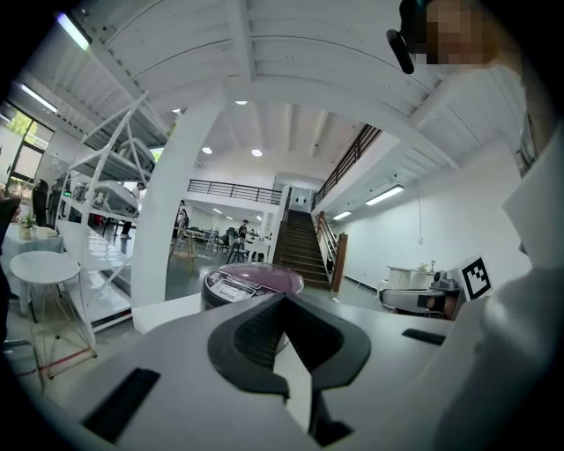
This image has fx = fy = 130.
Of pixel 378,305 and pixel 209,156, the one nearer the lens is pixel 378,305.
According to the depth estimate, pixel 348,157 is 333 cm from the camera.
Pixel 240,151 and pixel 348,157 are 629 cm apart.
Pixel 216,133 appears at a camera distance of 577 cm.
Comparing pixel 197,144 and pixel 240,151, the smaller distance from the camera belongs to pixel 197,144.
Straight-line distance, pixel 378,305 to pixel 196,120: 380 cm.
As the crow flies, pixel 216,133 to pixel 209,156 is 163 cm.
